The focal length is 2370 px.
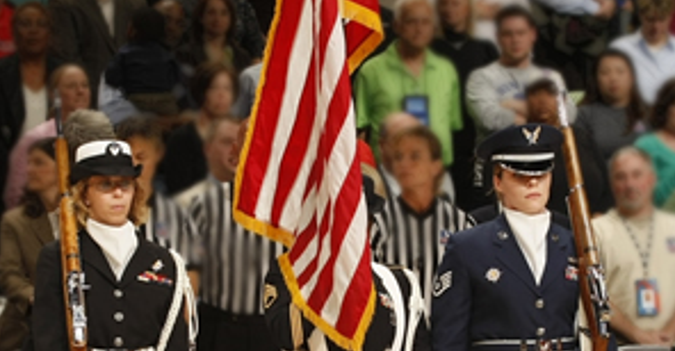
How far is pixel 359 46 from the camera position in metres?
9.49

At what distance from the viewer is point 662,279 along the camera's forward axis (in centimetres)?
1283

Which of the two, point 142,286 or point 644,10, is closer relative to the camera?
point 142,286

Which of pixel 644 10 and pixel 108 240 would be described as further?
pixel 644 10

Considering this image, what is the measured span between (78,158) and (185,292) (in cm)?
69

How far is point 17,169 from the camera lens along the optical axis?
13.6 metres

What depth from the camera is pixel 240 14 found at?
1498cm

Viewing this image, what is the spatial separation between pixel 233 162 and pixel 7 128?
3588mm

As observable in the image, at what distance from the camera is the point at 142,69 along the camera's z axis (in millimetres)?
14255

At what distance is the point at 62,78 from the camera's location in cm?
1361

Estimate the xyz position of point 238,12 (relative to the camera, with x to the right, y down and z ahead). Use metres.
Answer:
(-0.62, -1.03, 14.87)

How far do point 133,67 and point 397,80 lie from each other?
1607 millimetres

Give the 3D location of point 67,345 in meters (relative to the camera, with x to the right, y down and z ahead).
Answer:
(-1.04, 0.65, 9.06)

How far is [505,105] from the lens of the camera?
47.2ft

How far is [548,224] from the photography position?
9.15m

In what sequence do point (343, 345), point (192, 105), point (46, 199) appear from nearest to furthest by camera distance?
point (343, 345), point (46, 199), point (192, 105)

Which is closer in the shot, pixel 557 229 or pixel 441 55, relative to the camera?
pixel 557 229

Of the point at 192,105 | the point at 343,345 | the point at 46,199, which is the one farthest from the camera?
the point at 192,105

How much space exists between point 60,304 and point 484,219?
7.50ft

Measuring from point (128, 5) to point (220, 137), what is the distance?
332cm

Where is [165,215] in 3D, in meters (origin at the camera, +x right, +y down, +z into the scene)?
(-0.83, 0.19, 11.38)

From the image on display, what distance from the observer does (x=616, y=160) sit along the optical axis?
1300 centimetres

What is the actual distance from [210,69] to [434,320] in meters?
4.94
